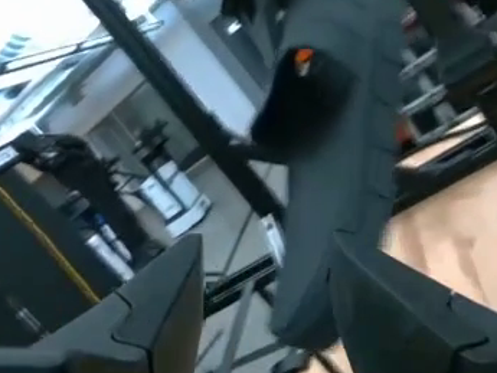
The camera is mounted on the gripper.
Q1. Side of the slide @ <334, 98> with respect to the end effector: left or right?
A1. right

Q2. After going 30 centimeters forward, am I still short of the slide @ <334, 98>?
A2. no

